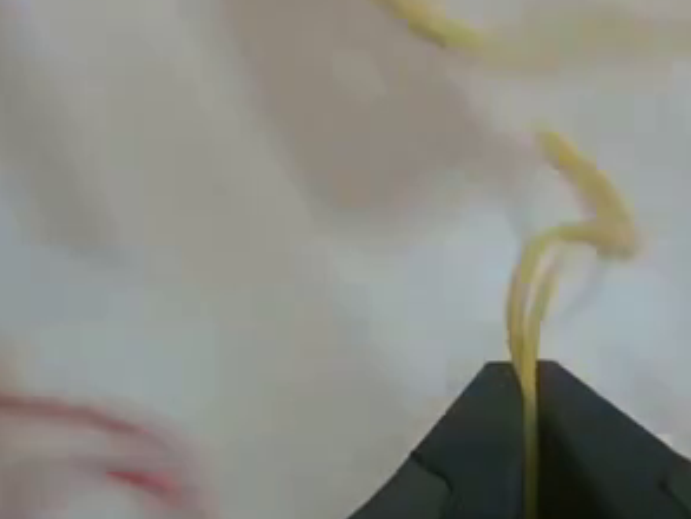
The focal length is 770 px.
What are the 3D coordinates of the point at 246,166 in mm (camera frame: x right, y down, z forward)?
(-22, -21, 181)

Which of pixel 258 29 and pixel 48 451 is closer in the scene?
pixel 48 451

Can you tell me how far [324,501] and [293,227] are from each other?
60 mm

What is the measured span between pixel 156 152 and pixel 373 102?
0.168ft

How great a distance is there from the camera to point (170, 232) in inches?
6.99

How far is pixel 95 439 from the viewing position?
165 mm

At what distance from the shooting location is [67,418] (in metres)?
0.167

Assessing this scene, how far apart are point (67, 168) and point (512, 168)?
0.102 m

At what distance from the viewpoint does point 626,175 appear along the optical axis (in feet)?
0.575

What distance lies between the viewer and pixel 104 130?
186mm

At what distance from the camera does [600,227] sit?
0.172 m

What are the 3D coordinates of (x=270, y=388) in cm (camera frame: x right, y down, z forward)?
(-1.5, 2.7, 16.6)

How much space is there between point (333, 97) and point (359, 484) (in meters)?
0.089

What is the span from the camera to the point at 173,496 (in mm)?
161

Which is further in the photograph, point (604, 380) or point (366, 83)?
point (366, 83)

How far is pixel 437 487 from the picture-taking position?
0.224ft
